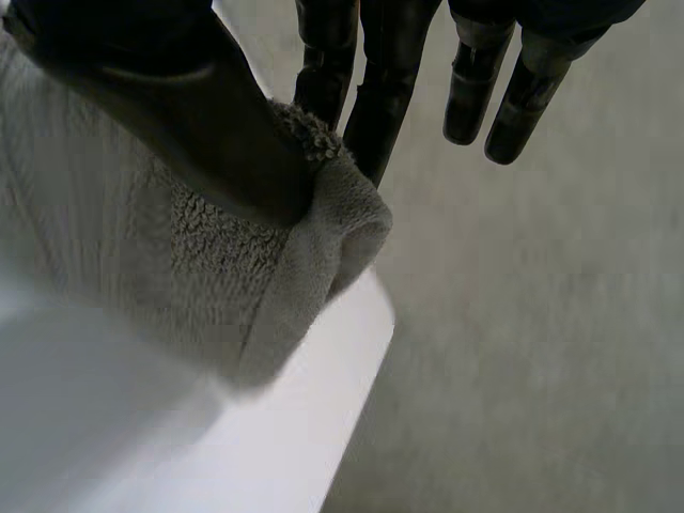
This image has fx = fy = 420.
farther-by point (409,414) vs point (618,319) - 14.1 cm
point (534,418) distance to camera - 65.6 cm
nearest to cam (point (595,278)|point (391,347)) - point (595,278)
point (386,251) depth value - 65.3 cm
lens-to-point (449,236) distance - 62.0 cm
